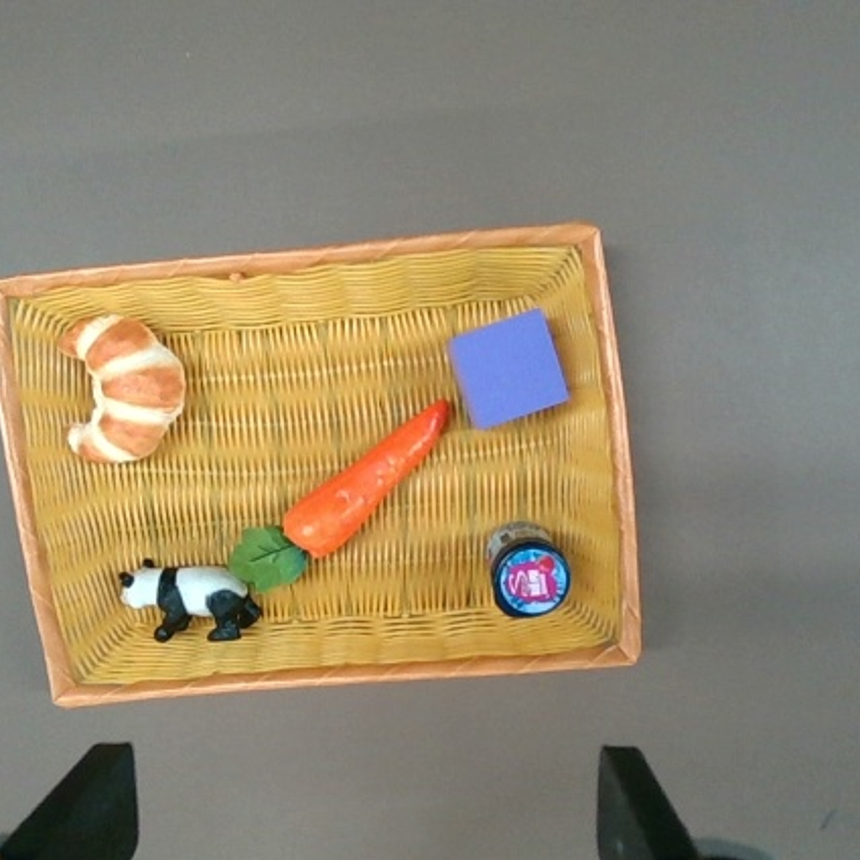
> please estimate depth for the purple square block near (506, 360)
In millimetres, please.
The camera is 491mm from the purple square block near (506, 360).
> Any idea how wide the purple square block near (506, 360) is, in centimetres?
The purple square block near (506, 360): about 6.3cm.
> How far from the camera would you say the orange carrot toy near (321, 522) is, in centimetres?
It's 52.7cm away.
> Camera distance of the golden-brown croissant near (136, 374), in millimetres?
It's roughly 507mm from the lens.
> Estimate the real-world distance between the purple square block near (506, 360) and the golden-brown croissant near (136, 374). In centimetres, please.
Somewhere around 23.7cm.
